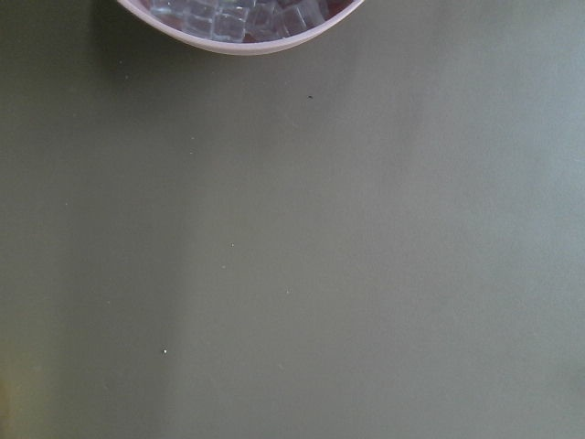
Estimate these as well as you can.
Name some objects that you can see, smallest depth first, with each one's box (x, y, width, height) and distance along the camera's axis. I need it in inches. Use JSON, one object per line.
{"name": "pink bowl", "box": [118, 0, 247, 56], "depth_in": 9.4}
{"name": "clear ice cube", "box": [246, 0, 35, 41], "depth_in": 10.9}
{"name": "clear ice cube", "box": [212, 6, 38, 37], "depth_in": 11.0}

